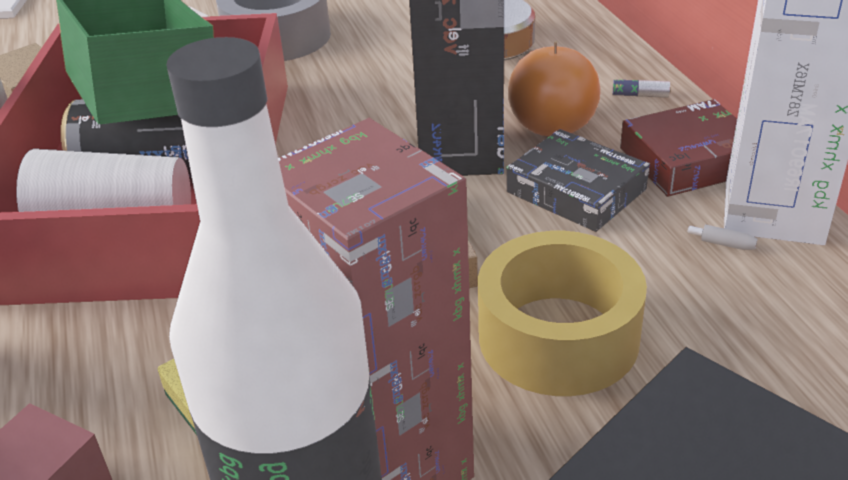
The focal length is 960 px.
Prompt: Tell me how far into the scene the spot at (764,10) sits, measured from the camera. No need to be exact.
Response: roughly 60cm

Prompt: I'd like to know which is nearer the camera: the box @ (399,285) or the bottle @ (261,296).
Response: the bottle

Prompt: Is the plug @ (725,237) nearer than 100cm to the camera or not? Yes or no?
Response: yes

